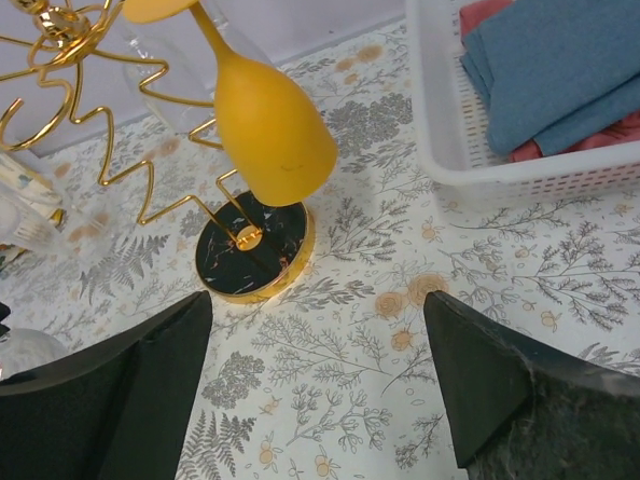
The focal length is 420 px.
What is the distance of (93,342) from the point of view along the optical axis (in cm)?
54.5

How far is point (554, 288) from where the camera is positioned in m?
0.374

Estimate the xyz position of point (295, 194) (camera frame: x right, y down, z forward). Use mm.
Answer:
(-19, -36, 338)

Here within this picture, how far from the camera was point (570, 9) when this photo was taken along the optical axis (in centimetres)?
42.4

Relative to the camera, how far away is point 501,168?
33.1 centimetres

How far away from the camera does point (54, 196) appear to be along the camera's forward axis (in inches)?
27.86

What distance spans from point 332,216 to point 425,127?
0.550 ft

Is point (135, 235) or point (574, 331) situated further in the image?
point (135, 235)

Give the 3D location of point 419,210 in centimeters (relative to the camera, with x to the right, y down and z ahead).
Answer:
(11.0, -3.2, 46.7)

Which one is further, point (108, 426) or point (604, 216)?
point (604, 216)

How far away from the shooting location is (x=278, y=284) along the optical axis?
467mm

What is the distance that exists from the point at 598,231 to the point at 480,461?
0.365 metres

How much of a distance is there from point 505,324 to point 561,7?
334mm

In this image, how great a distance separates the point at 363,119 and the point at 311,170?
275 mm

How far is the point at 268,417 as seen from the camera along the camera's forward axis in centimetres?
40.8

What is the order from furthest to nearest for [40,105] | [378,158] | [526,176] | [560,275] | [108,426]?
[40,105]
[378,158]
[560,275]
[526,176]
[108,426]

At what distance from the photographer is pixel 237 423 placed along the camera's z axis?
0.417 m
